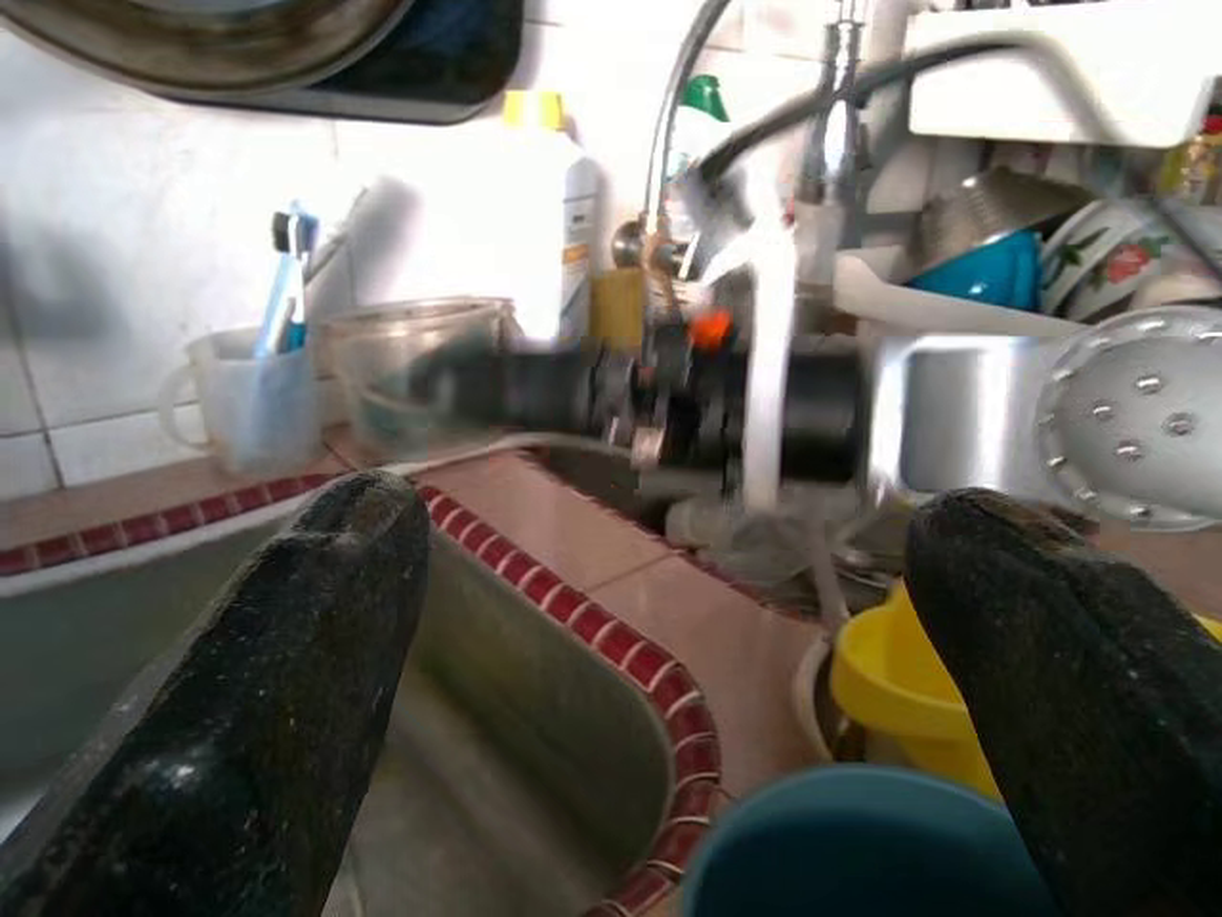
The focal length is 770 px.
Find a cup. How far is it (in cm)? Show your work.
Location: (256, 402)
Endpoints: (158, 409), (317, 398)
Size in pixels = sqrt((317 - 158)^2 + (409 - 398)^2) = 159 px
True size ≈ 9.9 cm
Depth = focal length * true size / size in pixels = 770 * 9.9 / 159 = 47.9 cm
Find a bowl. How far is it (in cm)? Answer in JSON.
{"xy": [842, 839], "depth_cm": 16.4}
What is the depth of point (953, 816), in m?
0.158
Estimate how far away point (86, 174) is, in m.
0.406
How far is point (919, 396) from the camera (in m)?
0.219
